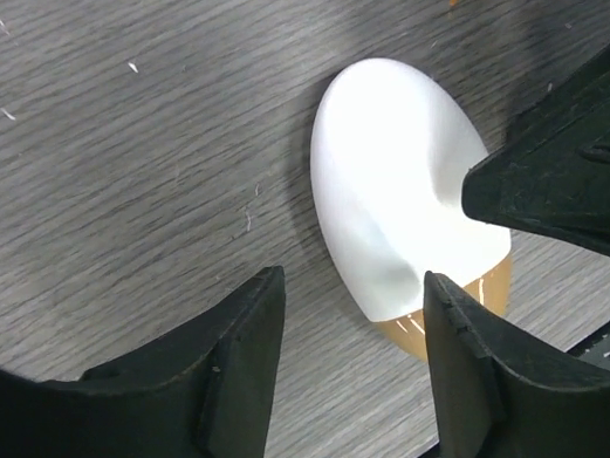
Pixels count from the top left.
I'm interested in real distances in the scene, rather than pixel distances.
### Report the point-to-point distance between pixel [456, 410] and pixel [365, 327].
Approximately 85 mm

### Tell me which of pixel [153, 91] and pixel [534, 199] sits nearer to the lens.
Pixel [534, 199]

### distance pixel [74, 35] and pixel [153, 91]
Approximately 24 mm

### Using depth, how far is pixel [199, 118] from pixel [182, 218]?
Approximately 31 mm

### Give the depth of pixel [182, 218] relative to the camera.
Approximately 160 mm

